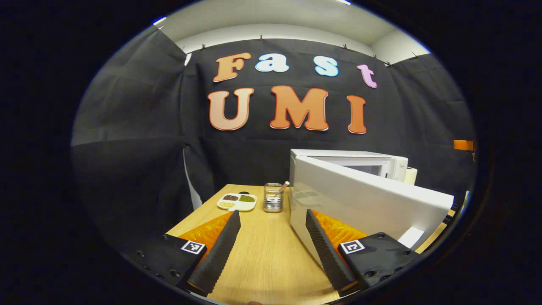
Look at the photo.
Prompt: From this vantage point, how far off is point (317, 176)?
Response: 0.27 metres

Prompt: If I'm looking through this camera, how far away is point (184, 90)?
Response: 0.81 metres

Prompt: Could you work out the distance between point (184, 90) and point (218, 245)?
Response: 1.18 metres

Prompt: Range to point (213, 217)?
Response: 0.41 metres

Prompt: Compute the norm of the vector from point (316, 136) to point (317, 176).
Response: 0.59 metres

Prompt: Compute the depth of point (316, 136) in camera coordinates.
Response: 0.79 metres

